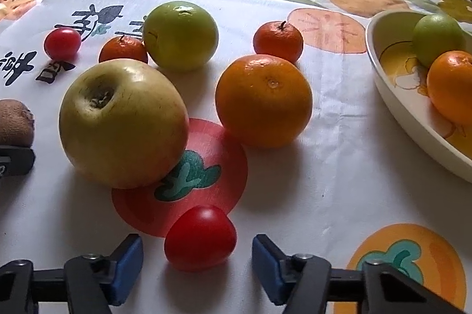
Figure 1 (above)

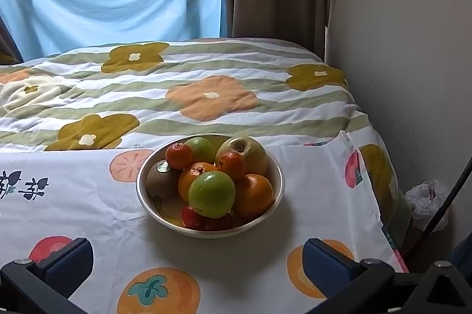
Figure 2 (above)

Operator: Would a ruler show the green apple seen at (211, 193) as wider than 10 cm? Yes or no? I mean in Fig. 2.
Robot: no
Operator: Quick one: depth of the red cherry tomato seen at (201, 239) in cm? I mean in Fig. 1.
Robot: I'd say 14.2 cm.
